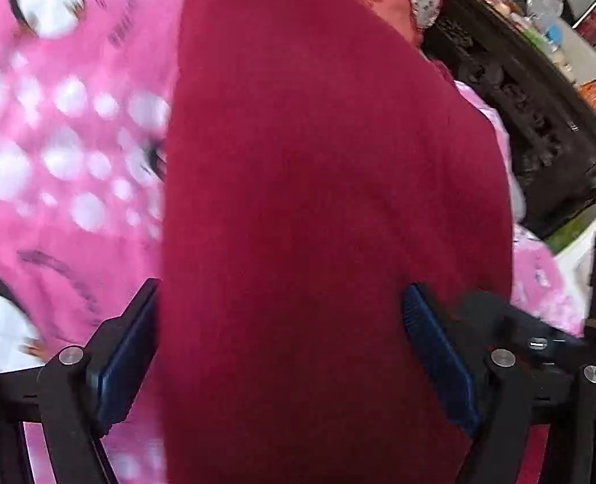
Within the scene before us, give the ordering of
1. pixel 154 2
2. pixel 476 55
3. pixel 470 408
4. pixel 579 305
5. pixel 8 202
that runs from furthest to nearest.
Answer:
1. pixel 476 55
2. pixel 579 305
3. pixel 154 2
4. pixel 8 202
5. pixel 470 408

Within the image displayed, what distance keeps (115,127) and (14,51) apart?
0.182 ft

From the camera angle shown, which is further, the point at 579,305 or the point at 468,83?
the point at 468,83

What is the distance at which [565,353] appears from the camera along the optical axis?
105mm

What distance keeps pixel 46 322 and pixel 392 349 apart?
0.116 metres

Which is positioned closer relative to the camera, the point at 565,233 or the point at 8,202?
the point at 8,202

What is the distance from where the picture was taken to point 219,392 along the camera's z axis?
0.295 ft

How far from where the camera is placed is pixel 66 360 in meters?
0.069

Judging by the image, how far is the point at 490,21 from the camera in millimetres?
874

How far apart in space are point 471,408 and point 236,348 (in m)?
0.062

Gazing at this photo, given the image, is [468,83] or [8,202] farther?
[468,83]

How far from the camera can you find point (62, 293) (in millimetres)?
103

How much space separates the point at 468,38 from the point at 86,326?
130.2 cm

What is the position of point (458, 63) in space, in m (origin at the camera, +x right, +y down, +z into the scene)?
(0.565, -0.596, 1.013)

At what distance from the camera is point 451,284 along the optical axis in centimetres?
13.5

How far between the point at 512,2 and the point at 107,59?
4.872 feet

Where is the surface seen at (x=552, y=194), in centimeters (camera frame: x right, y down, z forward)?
(74.6, -11.2, 83.1)

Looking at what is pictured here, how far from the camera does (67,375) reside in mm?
65

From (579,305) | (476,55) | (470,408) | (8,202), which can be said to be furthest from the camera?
(476,55)

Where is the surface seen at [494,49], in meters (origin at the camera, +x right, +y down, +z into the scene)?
(0.657, -0.604, 0.895)

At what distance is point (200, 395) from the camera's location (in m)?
0.089

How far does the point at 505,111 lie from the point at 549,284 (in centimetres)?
73.5

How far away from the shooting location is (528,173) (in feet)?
2.908
